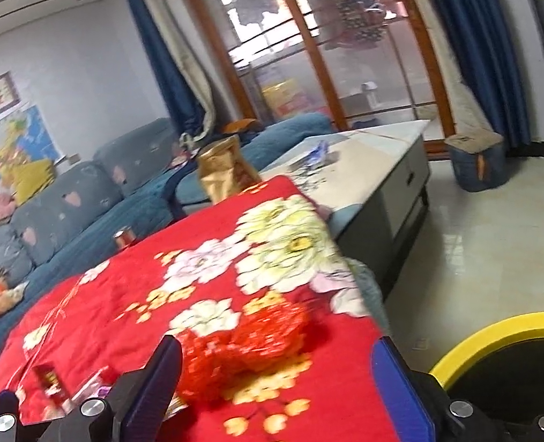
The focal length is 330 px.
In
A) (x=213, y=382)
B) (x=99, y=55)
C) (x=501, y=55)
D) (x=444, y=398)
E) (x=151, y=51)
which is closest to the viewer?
(x=444, y=398)

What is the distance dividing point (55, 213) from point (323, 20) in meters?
2.520

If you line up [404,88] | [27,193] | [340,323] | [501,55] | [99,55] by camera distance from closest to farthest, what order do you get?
[340,323]
[501,55]
[404,88]
[27,193]
[99,55]

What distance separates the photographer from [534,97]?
1.320 m

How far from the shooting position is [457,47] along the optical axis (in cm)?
136.4

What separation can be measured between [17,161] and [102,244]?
4.600ft

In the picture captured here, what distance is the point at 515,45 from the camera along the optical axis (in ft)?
4.071

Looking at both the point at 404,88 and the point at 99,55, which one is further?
the point at 99,55

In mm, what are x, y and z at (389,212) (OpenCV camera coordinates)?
(391, -33, 1052)

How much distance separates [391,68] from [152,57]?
1983 millimetres

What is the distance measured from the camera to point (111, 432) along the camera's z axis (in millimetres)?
63

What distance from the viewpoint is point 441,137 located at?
200.7 cm

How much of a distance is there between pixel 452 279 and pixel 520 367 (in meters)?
0.869

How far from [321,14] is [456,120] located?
1.240 m

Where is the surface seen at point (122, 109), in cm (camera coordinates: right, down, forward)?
(-155.2, -120.5, 306.3)

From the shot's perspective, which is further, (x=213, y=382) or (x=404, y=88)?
(x=404, y=88)

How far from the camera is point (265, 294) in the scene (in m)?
0.364

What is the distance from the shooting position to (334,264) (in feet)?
1.233

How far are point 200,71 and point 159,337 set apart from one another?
2644 millimetres

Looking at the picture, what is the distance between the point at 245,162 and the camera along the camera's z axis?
1.153 metres

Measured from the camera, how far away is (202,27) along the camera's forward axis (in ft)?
8.142

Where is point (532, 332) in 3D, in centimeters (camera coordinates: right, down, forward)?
(26.7, 10.5, 24.3)

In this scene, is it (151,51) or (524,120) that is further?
(151,51)
